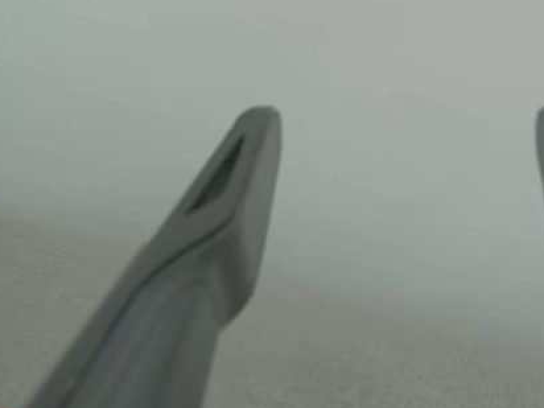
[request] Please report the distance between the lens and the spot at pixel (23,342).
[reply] About 410 mm.
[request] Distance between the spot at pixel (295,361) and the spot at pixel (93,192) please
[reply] About 407 mm.
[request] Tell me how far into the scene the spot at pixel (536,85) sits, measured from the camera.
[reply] About 516 mm.
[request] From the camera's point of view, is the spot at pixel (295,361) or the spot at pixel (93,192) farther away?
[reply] The spot at pixel (93,192).
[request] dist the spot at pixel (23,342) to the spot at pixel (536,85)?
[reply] About 415 mm.
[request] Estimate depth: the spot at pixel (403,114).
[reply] About 574 mm.
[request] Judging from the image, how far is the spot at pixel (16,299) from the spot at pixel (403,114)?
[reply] About 330 mm.
